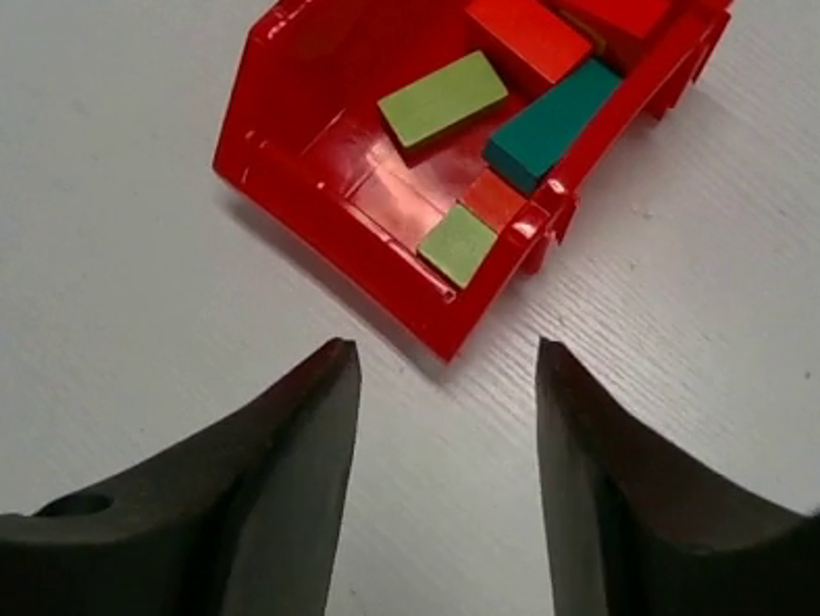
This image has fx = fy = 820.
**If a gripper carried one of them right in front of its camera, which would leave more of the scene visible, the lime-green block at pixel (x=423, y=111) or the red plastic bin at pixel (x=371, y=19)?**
the lime-green block

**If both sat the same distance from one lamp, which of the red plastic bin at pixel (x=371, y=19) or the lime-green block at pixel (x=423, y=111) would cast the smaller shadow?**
the lime-green block

